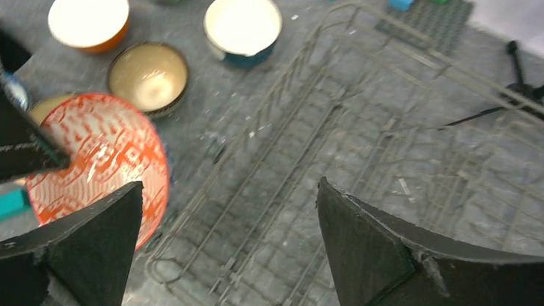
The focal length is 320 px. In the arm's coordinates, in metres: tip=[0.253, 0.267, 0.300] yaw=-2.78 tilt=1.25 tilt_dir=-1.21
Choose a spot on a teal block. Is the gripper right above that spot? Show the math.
Teal block: pixel (9, 205)
Spot straight below the gripper: (232, 242)
Error right in the image ≈ -0.289 m
Error up in the image ≈ 0.044 m
Image right, in the arm's axes = (cos(yaw), sin(yaw)) = (cos(-2.78), sin(-2.78)) = (-0.935, -0.354)
Image up, in the arm's axes = (-sin(yaw), cos(yaw)) = (0.354, -0.935)
Move = error right * image right + error up * image up = -0.289 * (-0.935, -0.354) + 0.044 * (0.354, -0.935) = (0.286, 0.061) m
Goal = tip + move = (0.253, 0.267) + (0.286, 0.061) = (0.539, 0.328) m
Distance to move = sqrt(0.286^2 + 0.061^2) = 0.292 m
Lined up (within 0.02 m)? 0.292 >= 0.02, so no
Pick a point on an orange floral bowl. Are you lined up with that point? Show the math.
Orange floral bowl: pixel (104, 132)
Spot straight below the gripper: (232, 242)
Error right in the image ≈ -0.098 m
Error up in the image ≈ 0.064 m
Image right, in the arm's axes = (cos(yaw), sin(yaw)) = (cos(-2.78), sin(-2.78)) = (-0.935, -0.354)
Image up, in the arm's axes = (-sin(yaw), cos(yaw)) = (0.354, -0.935)
Move = error right * image right + error up * image up = -0.098 * (-0.935, -0.354) + 0.064 * (0.354, -0.935) = (0.114, -0.025) m
Goal = tip + move = (0.253, 0.267) + (0.114, -0.025) = (0.367, 0.242) m
Distance to move = sqrt(0.114^2 + (-0.025)^2) = 0.117 m
Lined up (within 0.02 m)? 0.117 >= 0.02, so no
